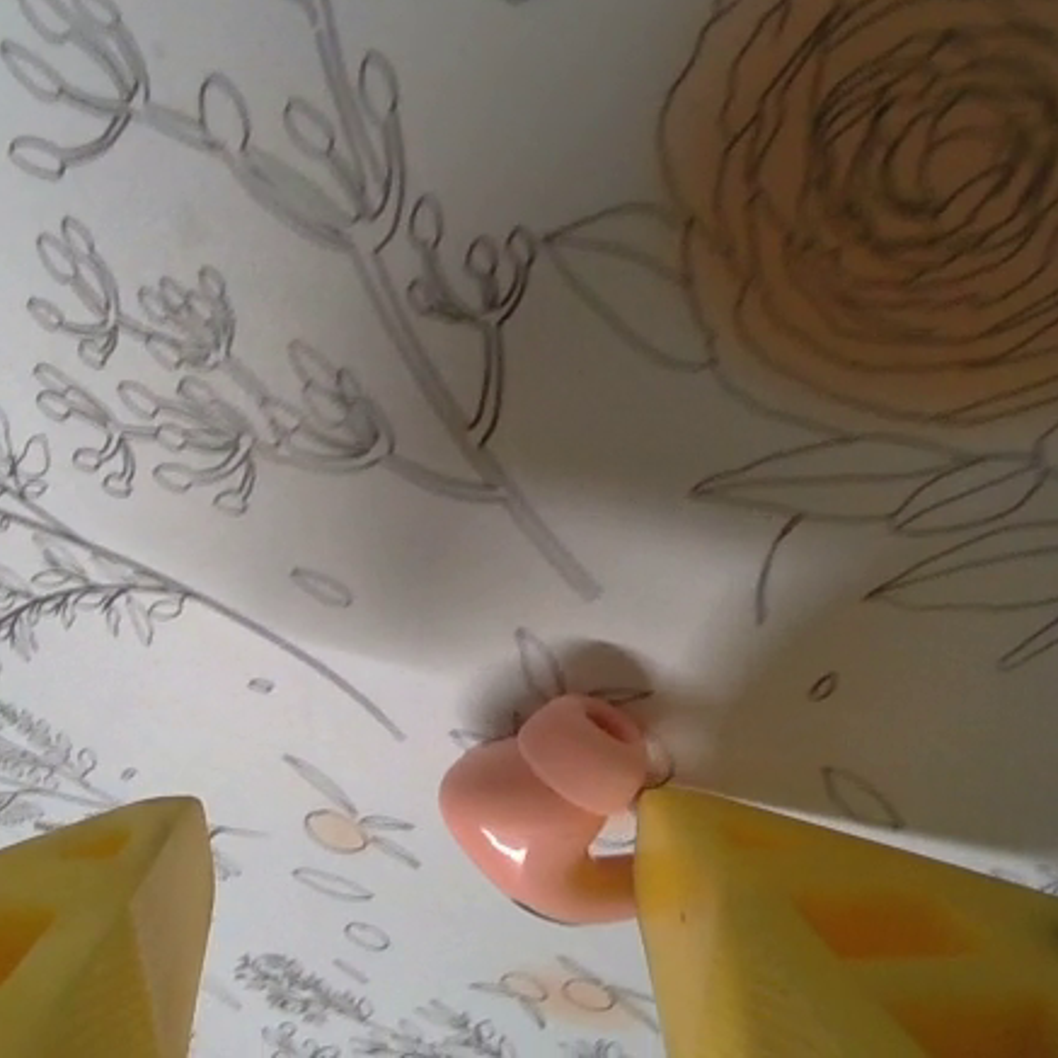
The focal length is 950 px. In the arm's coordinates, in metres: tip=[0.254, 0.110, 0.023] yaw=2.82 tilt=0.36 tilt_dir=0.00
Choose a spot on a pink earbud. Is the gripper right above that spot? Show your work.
Pink earbud: pixel (545, 814)
Going straight down, the gripper lands at: (449, 771)
Error right in the image ≈ 0.011 m
Error up in the image ≈ 0.001 m
Image right, in the arm's axes = (cos(yaw), sin(yaw)) = (cos(2.82), sin(2.82)) = (-0.949, 0.316)
Image up, in the arm's axes = (-sin(yaw), cos(yaw)) = (-0.316, -0.949)
Move = error right * image right + error up * image up = 0.011 * (-0.949, 0.316) + 0.001 * (-0.316, -0.949) = (-0.011, 0.003) m
Goal = tip + move = (0.254, 0.110) + (-0.011, 0.003) = (0.243, 0.113) m
Length of the move = sqrt((-0.011)^2 + 0.003^2) = 0.011 m
Lined up (within 0.02 m)? 0.011 < 0.02, so yes
